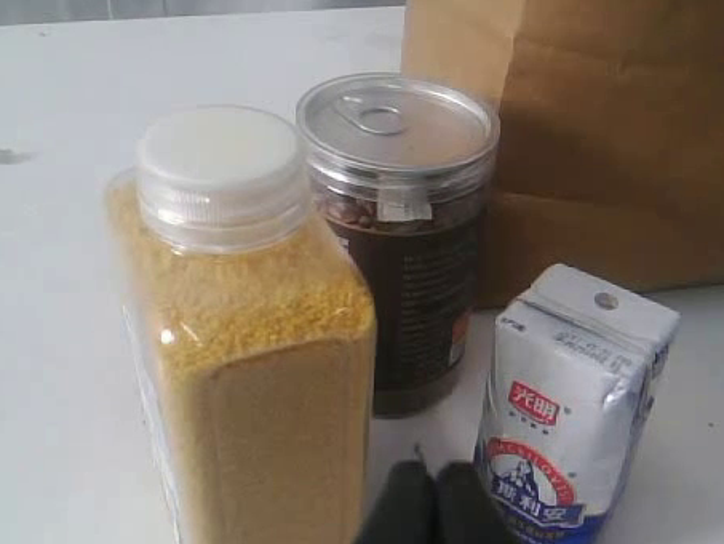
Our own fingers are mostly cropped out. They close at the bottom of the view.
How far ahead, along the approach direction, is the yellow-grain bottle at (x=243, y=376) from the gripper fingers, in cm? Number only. 6
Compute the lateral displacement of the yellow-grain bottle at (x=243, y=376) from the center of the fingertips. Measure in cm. left: 4
